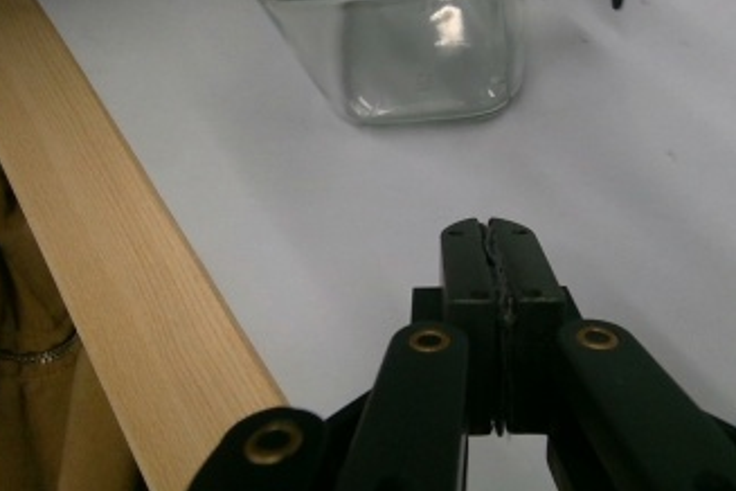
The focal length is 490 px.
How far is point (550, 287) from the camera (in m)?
0.08
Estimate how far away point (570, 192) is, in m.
0.17
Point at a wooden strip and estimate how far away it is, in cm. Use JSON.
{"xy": [104, 251], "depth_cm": 19.1}
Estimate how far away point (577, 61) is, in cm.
18.2
